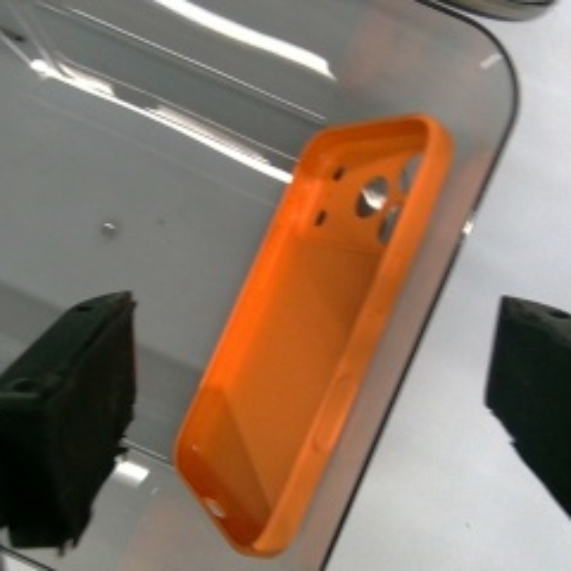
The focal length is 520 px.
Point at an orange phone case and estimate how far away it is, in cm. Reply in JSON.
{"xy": [253, 381], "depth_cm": 20.4}
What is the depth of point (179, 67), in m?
0.230
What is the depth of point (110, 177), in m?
0.228
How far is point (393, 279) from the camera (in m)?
0.157
